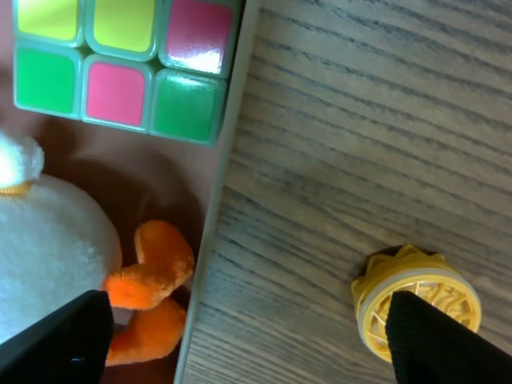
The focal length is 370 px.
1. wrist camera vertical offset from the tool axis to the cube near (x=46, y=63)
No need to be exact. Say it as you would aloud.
Up fifty-seven millimetres.
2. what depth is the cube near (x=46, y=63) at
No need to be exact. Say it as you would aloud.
One hundred two millimetres.
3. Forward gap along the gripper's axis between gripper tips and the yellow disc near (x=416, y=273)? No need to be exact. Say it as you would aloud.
Fifty-two millimetres.
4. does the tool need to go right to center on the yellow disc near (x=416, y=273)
Yes.
